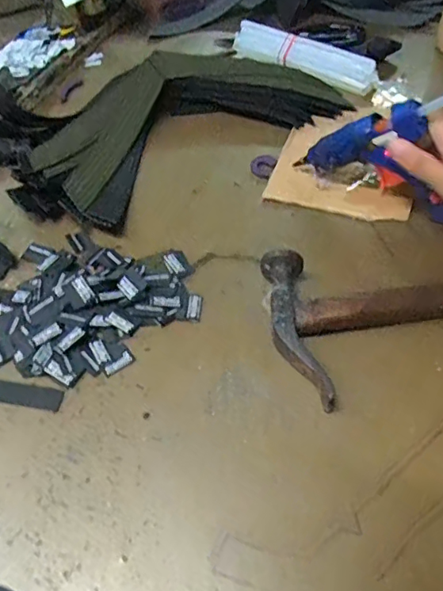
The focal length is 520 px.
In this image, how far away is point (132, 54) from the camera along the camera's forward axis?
683 mm

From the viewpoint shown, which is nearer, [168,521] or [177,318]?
[168,521]

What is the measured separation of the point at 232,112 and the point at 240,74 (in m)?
0.040

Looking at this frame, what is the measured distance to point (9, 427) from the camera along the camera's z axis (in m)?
0.346

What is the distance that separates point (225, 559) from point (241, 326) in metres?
0.157

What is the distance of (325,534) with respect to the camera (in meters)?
0.297

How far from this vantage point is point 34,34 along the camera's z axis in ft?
2.278

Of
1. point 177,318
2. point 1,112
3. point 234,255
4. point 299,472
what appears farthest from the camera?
point 1,112

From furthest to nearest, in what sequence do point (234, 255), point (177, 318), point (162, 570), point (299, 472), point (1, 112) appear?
point (1, 112) > point (234, 255) > point (177, 318) > point (299, 472) > point (162, 570)

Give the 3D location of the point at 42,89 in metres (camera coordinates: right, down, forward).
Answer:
(-0.217, -0.250, 0.612)

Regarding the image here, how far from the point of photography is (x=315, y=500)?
1.014 feet

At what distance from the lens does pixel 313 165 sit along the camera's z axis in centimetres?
47.9

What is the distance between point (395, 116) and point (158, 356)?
0.853 ft

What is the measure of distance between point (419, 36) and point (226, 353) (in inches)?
21.49

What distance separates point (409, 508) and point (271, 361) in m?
0.122

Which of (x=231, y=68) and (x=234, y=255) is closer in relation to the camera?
(x=234, y=255)

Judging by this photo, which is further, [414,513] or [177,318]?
[177,318]

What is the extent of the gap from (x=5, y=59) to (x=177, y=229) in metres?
0.393

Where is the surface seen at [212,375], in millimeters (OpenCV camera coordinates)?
(-6, 56, 366)

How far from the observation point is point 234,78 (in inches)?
21.82

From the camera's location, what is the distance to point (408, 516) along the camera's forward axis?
30.0cm

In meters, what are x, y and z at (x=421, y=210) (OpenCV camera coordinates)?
(0.175, -0.075, 0.456)

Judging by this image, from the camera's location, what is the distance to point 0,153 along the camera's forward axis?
1.726 feet
